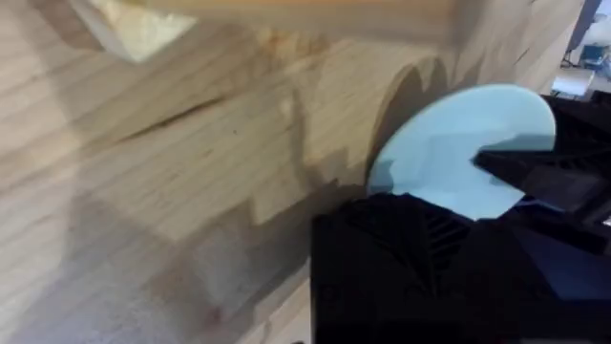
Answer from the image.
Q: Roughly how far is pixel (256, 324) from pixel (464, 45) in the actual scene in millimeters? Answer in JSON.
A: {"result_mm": 213}
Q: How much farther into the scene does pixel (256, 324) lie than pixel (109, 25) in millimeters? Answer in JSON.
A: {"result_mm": 101}
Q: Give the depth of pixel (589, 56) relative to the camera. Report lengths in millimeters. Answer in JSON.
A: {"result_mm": 1803}
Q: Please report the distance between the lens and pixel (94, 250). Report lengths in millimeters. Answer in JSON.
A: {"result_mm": 89}
